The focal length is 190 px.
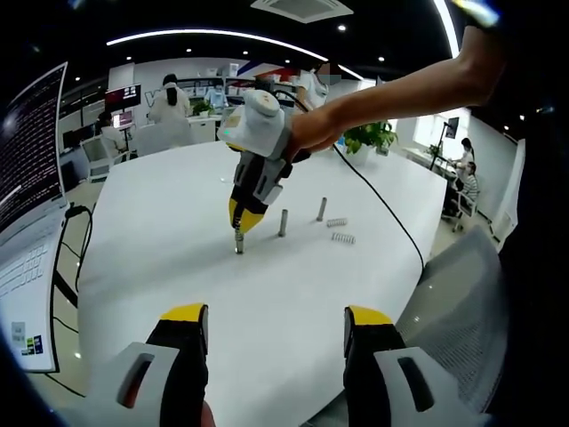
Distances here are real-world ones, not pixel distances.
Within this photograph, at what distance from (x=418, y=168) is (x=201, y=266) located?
173.5cm

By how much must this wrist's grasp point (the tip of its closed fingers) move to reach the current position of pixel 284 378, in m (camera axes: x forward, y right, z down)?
(0.050, 0.003, 0.126)

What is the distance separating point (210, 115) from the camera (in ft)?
9.906

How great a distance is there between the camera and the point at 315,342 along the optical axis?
208 mm

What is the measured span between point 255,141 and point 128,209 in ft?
1.452

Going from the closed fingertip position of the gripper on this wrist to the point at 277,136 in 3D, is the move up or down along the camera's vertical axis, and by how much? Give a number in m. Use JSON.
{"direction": "up", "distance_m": 0.158}

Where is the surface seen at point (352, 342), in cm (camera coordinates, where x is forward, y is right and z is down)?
(7.3, 3.5, 5.8)

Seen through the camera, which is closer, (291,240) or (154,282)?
(154,282)

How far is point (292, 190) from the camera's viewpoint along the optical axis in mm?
553

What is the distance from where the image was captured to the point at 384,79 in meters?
3.843

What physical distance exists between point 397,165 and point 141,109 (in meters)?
6.004

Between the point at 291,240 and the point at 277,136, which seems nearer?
the point at 277,136

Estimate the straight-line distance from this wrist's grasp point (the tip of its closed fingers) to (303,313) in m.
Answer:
0.151

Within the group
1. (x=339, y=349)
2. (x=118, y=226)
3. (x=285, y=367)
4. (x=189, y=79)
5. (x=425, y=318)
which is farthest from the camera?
(x=189, y=79)

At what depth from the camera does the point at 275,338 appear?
0.690ft

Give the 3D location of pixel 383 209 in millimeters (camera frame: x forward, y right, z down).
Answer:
(527, 326, -40)

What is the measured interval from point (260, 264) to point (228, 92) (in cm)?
604.9

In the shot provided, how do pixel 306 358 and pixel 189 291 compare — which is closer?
pixel 306 358

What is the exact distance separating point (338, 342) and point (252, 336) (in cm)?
11.6

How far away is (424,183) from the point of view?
35.40 inches

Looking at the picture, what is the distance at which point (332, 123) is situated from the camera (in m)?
0.220

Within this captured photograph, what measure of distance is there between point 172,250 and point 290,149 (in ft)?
0.901

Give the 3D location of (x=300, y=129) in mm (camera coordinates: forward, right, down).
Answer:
(222, 27, -120)

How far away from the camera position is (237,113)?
0.615 ft

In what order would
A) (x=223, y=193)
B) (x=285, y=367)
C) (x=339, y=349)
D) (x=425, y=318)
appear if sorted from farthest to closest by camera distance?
(x=223, y=193)
(x=425, y=318)
(x=339, y=349)
(x=285, y=367)

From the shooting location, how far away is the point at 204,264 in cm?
29.8

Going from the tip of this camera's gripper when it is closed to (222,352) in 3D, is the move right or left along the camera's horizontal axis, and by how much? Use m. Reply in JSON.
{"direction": "left", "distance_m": 0.074}
